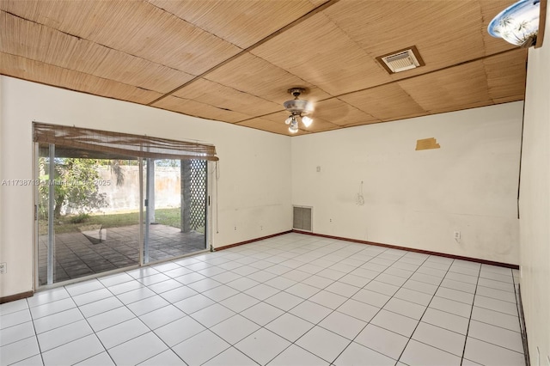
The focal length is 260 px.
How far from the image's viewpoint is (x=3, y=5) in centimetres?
181

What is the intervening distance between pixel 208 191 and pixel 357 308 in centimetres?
348

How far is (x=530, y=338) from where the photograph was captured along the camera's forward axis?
6.24 feet

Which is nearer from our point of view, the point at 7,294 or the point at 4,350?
the point at 4,350

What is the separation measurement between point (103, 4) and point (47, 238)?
3136mm

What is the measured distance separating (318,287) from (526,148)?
2.73m

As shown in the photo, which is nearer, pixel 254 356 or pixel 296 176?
pixel 254 356

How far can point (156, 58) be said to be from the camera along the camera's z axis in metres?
2.59

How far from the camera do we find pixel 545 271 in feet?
4.21

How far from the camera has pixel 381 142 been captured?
5461mm

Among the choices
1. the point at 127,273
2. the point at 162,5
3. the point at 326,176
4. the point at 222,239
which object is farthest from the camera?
the point at 326,176

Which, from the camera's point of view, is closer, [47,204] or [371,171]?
[47,204]

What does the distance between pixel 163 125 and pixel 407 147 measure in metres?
4.66

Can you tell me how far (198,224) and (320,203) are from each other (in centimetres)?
304

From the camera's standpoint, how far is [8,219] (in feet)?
10.00

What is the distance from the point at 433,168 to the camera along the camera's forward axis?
482cm

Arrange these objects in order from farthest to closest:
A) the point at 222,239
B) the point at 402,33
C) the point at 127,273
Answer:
the point at 222,239 → the point at 127,273 → the point at 402,33

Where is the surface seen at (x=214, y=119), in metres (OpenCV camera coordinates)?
(-1.22, -1.28, 5.16)

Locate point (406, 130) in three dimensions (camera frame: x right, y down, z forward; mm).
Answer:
(2639, -1064, 5141)

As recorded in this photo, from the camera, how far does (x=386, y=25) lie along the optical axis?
2.06 m

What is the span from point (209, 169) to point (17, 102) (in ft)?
9.35

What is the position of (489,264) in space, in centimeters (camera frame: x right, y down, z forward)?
(361, 137, 430)

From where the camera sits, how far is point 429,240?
4.91m
